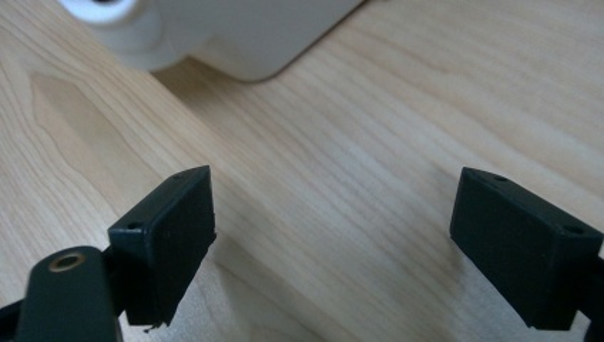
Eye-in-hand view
Q: Work out whether the surface at (x=410, y=106) or the surface at (x=258, y=261) is the more distant one.
A: the surface at (x=410, y=106)
Q: From where this photo was taken, how far away is the surface at (x=274, y=164), in cm?
A: roughly 12.0 cm
Q: Would you say the surface at (x=124, y=22) lies more than 4.5 cm from where the camera is?
A: yes
Q: Distance from camera to the surface at (x=103, y=103): does it exceed 9 cm?
A: yes
Q: I'm checking: the surface at (x=470, y=284) further than 4.2 cm from the camera?
A: yes
